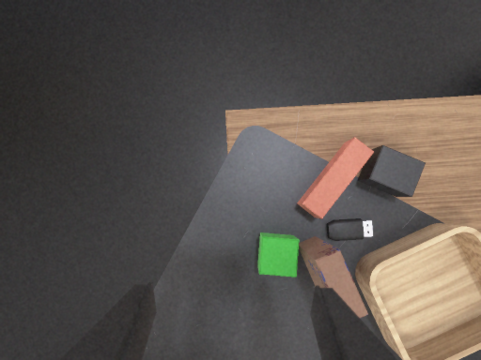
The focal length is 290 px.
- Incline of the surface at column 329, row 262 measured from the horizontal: 1°
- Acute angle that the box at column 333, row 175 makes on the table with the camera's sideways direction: 51°
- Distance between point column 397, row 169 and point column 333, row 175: 5.4 centimetres
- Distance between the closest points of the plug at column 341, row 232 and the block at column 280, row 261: 3.1 centimetres
